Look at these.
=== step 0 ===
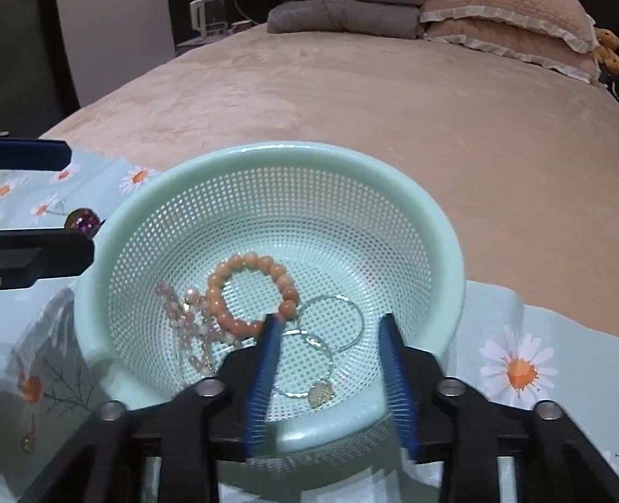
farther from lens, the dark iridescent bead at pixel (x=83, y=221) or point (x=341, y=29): point (x=341, y=29)
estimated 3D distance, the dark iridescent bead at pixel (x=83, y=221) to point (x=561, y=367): 17 inches
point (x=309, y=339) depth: 8 inches
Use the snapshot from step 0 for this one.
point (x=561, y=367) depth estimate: 7 inches
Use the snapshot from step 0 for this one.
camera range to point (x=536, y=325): 8 inches
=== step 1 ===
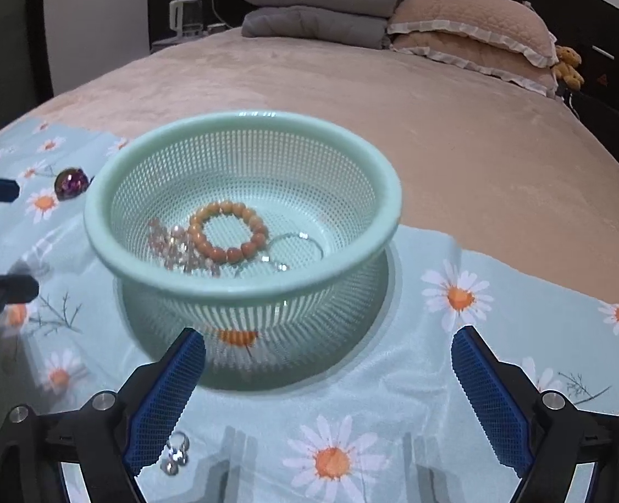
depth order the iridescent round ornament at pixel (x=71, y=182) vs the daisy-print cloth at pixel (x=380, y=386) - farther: the iridescent round ornament
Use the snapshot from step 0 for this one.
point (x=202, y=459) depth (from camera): 2 inches
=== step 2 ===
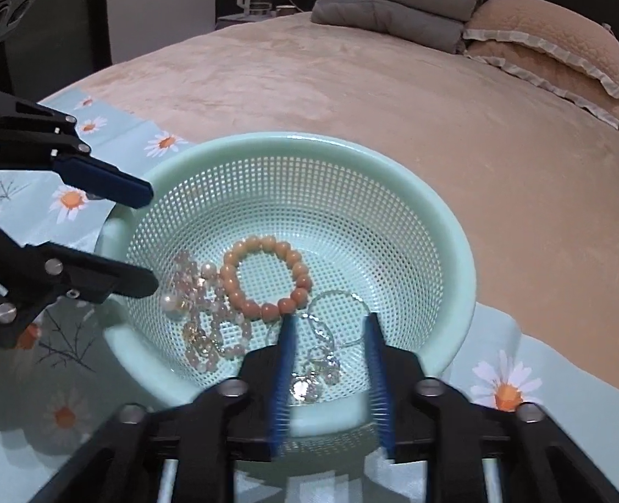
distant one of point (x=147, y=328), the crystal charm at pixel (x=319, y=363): the crystal charm at pixel (x=319, y=363)
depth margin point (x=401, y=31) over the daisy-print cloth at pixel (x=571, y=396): 33 inches
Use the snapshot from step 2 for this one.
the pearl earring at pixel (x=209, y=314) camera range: 9 inches
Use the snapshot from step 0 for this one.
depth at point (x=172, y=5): 65 inches
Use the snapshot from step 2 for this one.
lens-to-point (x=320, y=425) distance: 4 inches
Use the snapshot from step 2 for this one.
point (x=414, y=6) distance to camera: 37 inches
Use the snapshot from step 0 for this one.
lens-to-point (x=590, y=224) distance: 10 inches
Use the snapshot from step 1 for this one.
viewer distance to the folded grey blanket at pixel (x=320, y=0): 41 inches
